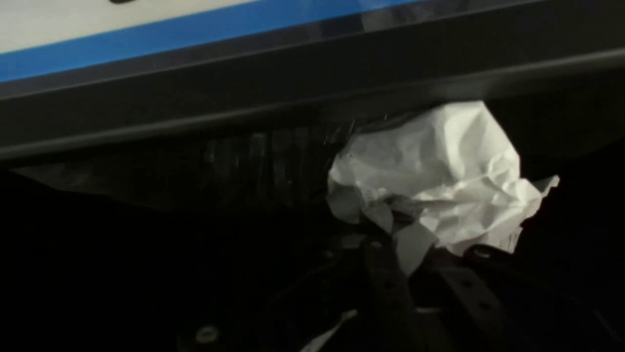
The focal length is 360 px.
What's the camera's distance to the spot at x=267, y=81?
106 millimeters
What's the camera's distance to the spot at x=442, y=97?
105 millimeters
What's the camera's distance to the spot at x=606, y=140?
267 millimeters
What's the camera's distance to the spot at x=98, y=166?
251 millimeters
